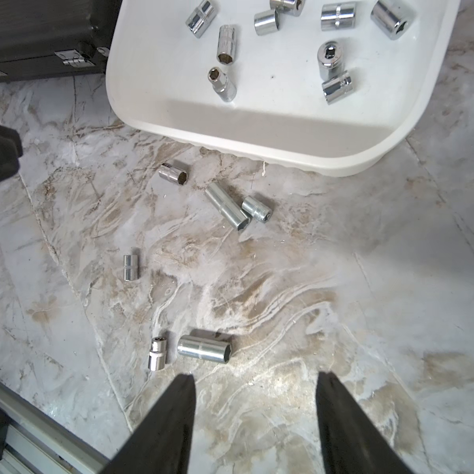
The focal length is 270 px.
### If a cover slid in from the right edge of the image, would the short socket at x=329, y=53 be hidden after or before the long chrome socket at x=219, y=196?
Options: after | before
before

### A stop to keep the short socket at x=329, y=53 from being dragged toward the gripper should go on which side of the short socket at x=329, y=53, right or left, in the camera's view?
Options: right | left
left

